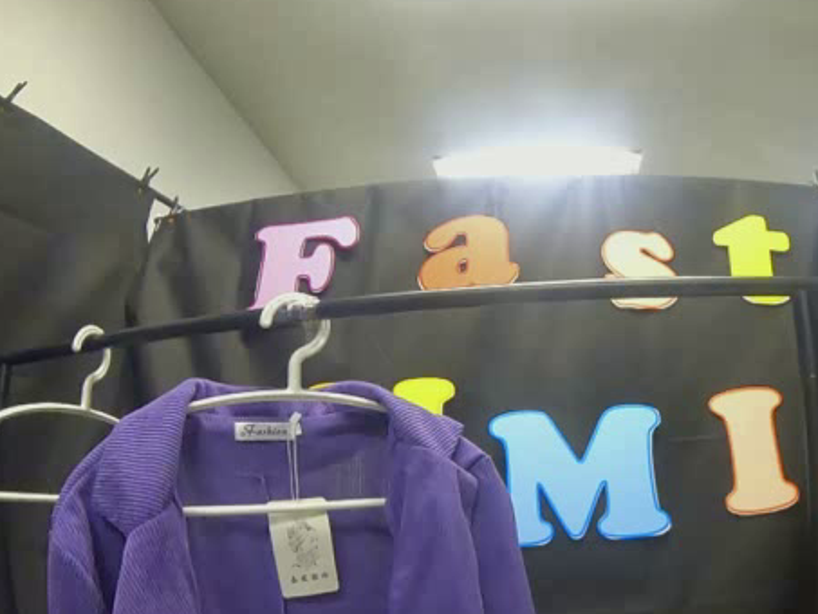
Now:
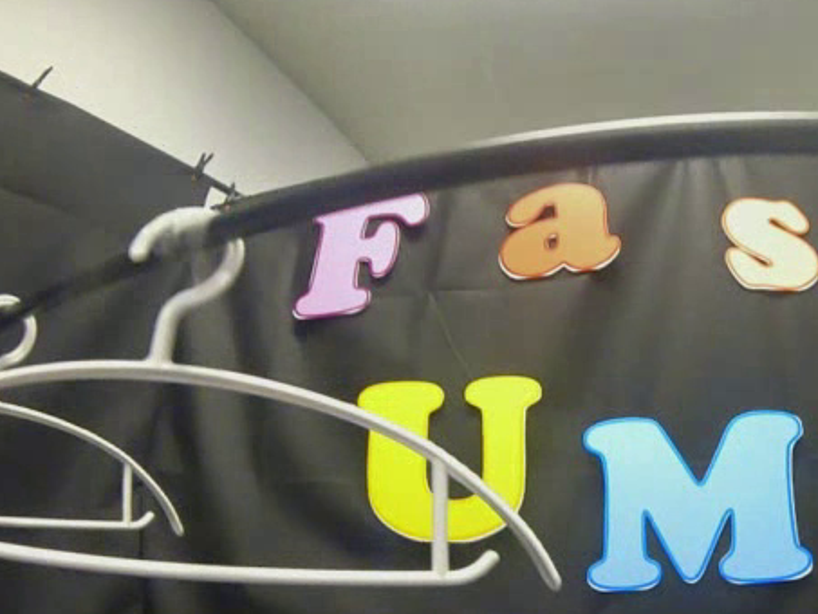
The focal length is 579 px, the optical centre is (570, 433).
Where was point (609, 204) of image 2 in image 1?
[510, 234]
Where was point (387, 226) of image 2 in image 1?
[323, 247]
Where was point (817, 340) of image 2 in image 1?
[676, 347]
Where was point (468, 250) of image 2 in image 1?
[392, 270]
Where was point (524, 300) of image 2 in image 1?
[439, 314]
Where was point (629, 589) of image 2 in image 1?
[529, 545]
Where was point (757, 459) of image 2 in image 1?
[625, 442]
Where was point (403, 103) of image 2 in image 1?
[319, 114]
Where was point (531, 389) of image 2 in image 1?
[446, 387]
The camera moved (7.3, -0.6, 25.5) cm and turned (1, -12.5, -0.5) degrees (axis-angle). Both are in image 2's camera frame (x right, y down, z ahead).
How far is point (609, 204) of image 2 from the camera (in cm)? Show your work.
Match in image 1: (510, 234)
Lens distortion: too large to triangulate
Depth ≈ 101.1 cm
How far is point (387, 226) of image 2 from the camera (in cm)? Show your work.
Match in image 1: (323, 247)
Lens distortion: too large to triangulate
Depth ≈ 104.5 cm
